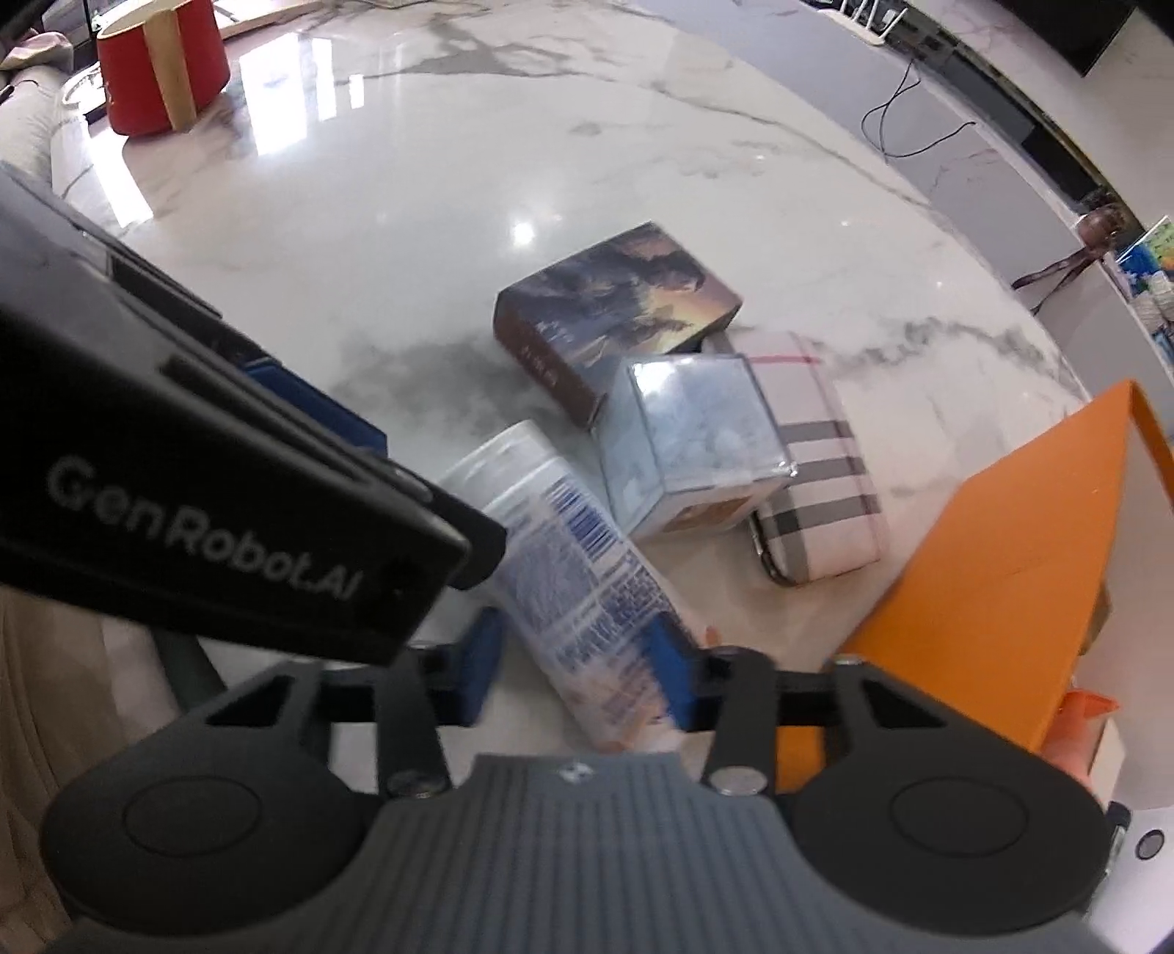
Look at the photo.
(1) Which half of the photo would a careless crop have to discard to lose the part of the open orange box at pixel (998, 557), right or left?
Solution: Right
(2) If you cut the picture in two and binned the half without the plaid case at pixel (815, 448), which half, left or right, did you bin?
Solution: Left
